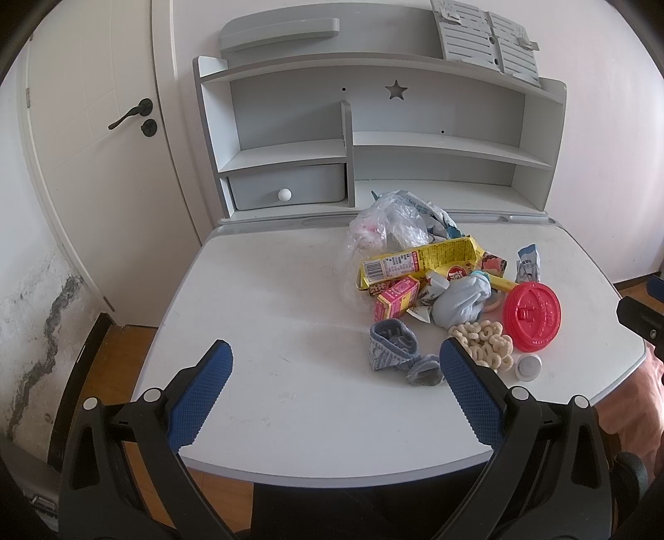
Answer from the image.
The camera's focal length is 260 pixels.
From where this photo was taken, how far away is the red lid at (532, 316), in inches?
About 8.5in from the camera.
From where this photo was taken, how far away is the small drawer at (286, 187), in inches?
About 18.4in from the camera.
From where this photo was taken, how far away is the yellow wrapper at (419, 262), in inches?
About 10.1in from the camera.
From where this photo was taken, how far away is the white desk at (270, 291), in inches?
About 12.7in from the camera.
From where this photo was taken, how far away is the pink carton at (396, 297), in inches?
About 9.8in from the camera.
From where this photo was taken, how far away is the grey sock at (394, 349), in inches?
About 8.5in from the camera.
